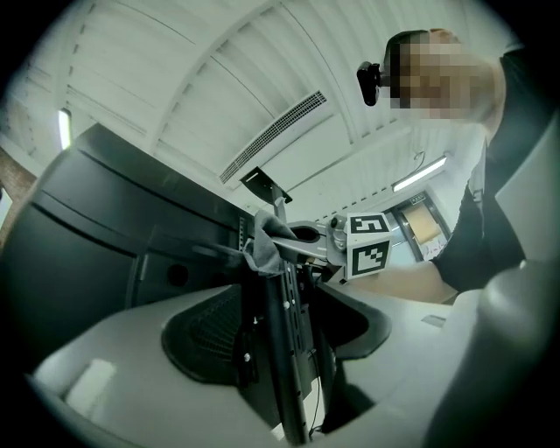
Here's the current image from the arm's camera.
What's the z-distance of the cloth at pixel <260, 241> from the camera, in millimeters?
Approximately 184 mm
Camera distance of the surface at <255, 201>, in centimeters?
Approximately 186.0 cm
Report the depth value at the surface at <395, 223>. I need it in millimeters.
Approximately 2549 mm
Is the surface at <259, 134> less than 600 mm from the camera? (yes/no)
No
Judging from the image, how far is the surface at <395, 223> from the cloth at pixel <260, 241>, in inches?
Approximately 144.7 in
